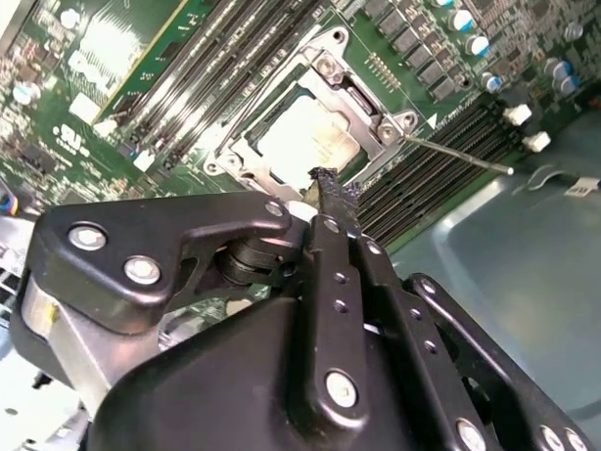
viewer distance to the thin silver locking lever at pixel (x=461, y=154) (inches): 8.2
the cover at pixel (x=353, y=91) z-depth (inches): 7.5
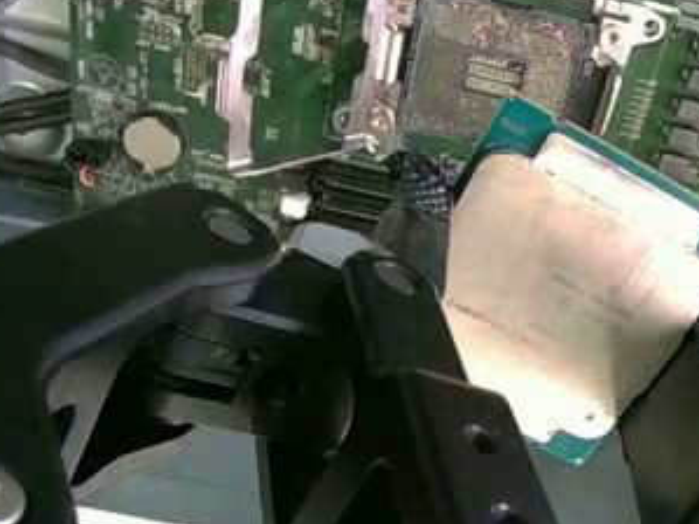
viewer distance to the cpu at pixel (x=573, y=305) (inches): 5.6
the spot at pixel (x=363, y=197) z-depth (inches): 13.7
